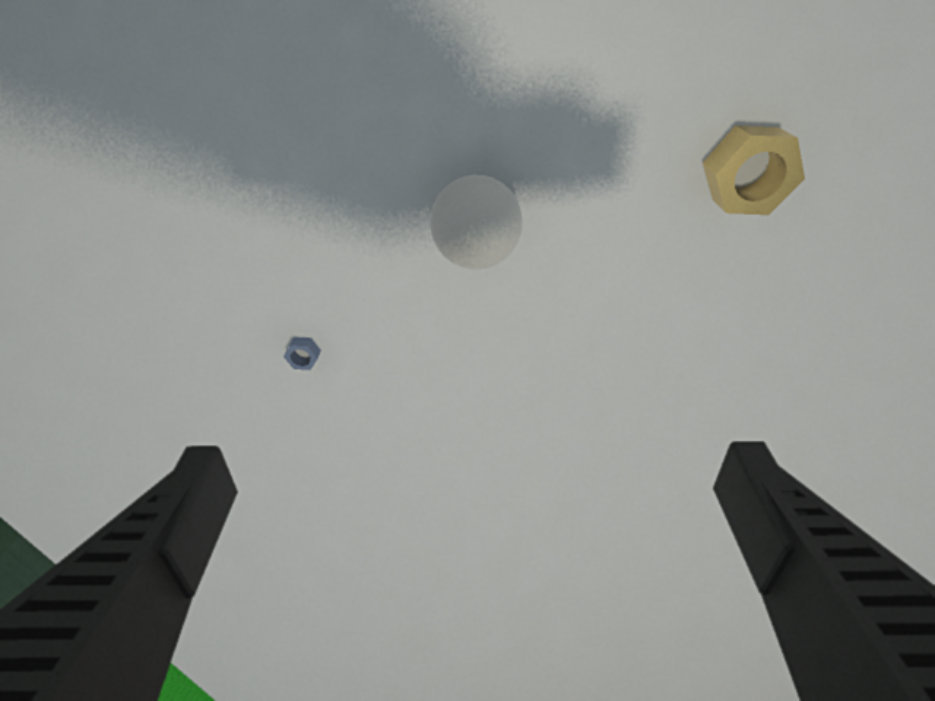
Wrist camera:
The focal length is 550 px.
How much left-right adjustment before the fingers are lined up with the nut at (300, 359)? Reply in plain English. Roughly 9.4 cm left for the nut at (300, 359).
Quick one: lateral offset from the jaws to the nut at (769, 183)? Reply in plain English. Maybe 12.8 cm right.
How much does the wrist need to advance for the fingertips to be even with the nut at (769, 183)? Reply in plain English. Approximately 15.5 cm.
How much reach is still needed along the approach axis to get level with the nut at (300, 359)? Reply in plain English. Approximately 16.2 cm.
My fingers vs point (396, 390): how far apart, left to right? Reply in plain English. Roughly 4.3 cm left for point (396, 390).
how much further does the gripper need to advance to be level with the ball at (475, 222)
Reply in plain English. About 12.8 cm, forward only.
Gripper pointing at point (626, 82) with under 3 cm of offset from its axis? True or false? false
